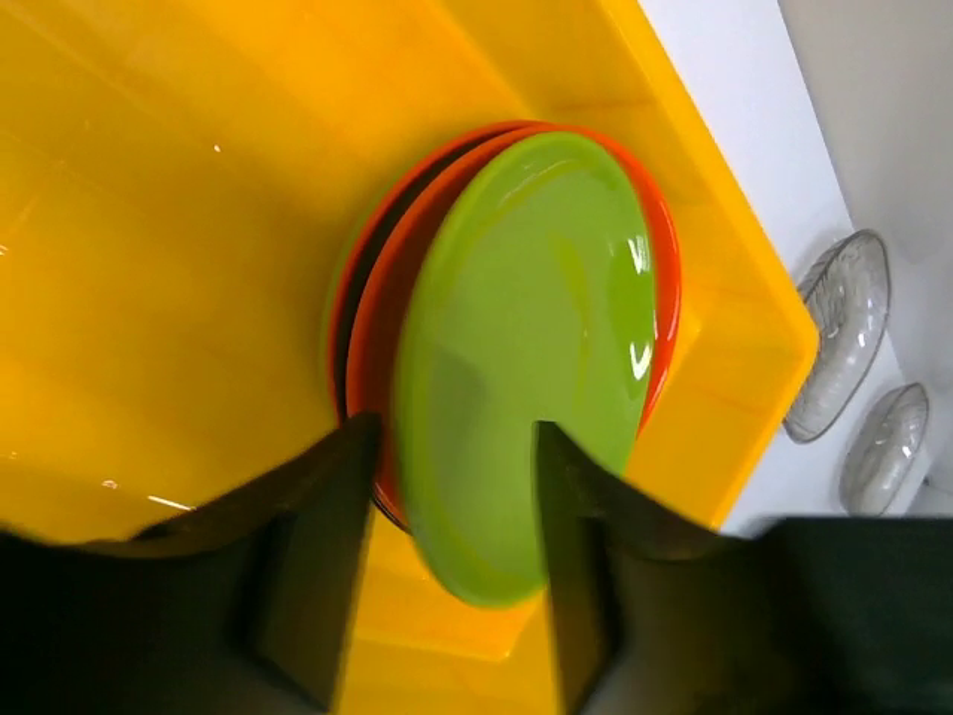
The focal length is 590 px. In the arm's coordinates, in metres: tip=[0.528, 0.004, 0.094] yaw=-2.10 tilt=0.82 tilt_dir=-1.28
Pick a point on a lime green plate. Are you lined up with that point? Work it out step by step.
Lime green plate: at (530, 313)
Spot straight below the gripper: (445, 423)
Error right in the image ≈ 0.036 m
Error up in the image ≈ 0.023 m
Image right, in the arm's axes = (cos(yaw), sin(yaw)) = (cos(-2.10), sin(-2.10)) = (-0.505, -0.863)
Image up, in the arm's axes = (-sin(yaw), cos(yaw)) = (0.863, -0.505)
Move = error right * image right + error up * image up = 0.036 * (-0.505, -0.863) + 0.023 * (0.863, -0.505) = (0.002, -0.043) m
Goal = tip + move = (0.528, 0.004) + (0.002, -0.043) = (0.530, -0.039) m
Length of the move = sqrt(0.002^2 + (-0.043)^2) = 0.043 m
Lined up (within 0.02 m)? 0.043 >= 0.02, so no
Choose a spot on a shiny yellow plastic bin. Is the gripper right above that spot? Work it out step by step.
Shiny yellow plastic bin: at (200, 148)
Spot straight below the gripper: (445, 423)
Error right in the image ≈ -0.037 m
Error up in the image ≈ 0.069 m
Image right, in the arm's axes = (cos(yaw), sin(yaw)) = (cos(-2.10), sin(-2.10)) = (-0.505, -0.863)
Image up, in the arm's axes = (-sin(yaw), cos(yaw)) = (0.863, -0.505)
Move = error right * image right + error up * image up = -0.037 * (-0.505, -0.863) + 0.069 * (0.863, -0.505) = (0.078, -0.003) m
Goal = tip + move = (0.528, 0.004) + (0.078, -0.003) = (0.606, 0.001) m
Length of the move = sqrt(0.078^2 + (-0.003)^2) = 0.078 m
Lined up (within 0.02 m)? 0.078 >= 0.02, so no
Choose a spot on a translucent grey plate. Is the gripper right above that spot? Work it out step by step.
Translucent grey plate: at (845, 289)
Spot straight below the gripper: (445, 423)
Error right in the image ≈ 0.384 m
Error up in the image ≈ -0.015 m (as if seen from straight overhead; perspective puts the point's pixel above the landing spot)
Image right, in the arm's axes = (cos(yaw), sin(yaw)) = (cos(-2.10), sin(-2.10)) = (-0.505, -0.863)
Image up, in the arm's axes = (-sin(yaw), cos(yaw)) = (0.863, -0.505)
Move = error right * image right + error up * image up = 0.384 * (-0.505, -0.863) + (-0.015) * (0.863, -0.505) = (-0.207, -0.324) m
Goal = tip + move = (0.528, 0.004) + (-0.207, -0.324) = (0.321, -0.320) m
Length of the move = sqrt((-0.207)^2 + (-0.324)^2) = 0.384 m
Lined up (within 0.02 m)? 0.384 >= 0.02, so no
